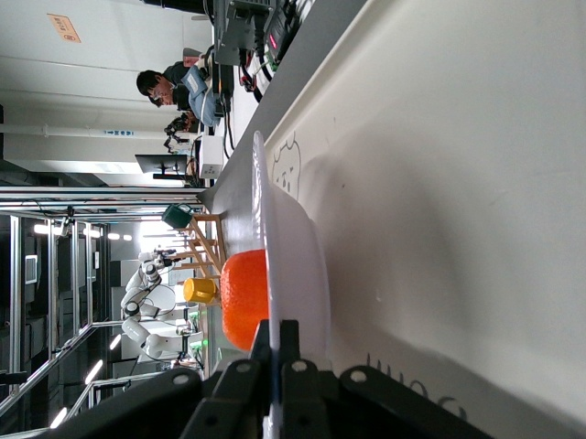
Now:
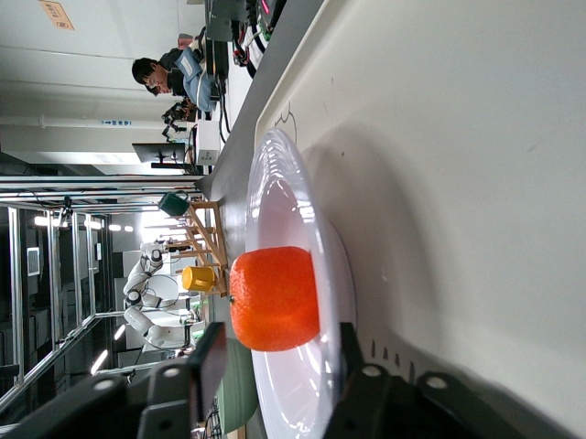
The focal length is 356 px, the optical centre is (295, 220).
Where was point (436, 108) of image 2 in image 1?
[421, 158]
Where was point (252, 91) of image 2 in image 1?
[257, 115]
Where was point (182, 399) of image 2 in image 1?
on the gripper
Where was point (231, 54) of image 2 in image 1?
[237, 76]
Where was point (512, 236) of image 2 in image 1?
[478, 269]
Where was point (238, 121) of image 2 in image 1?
[243, 140]
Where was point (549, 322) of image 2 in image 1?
[504, 338]
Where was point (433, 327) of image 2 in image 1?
[418, 342]
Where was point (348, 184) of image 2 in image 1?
[347, 213]
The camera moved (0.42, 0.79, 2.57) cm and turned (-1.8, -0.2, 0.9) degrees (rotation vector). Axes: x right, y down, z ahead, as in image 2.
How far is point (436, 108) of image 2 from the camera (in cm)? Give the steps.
Match in image 1: (421, 158)
Lens distortion: small
With the camera's turn undone = (421, 158) rotated by (1.8, 0.2, -0.9) degrees = (422, 144)
Disparity in y = 144 - 108 = 36 px
Pixels from centre = 144 - 220 = -76 px
Depth = (focal length * move down - pixels from centre * move ahead) / disparity = (356 * 0.79 - (-76) * 2.57) / 36 = (281.24 - (-195.32)) / 36 = 476.56 / 36 = 13.2 cm
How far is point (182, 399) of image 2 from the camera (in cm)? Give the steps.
Match in image 1: it moves with the camera, so can't triangulate
Depth by eye ≈ 9.9 cm
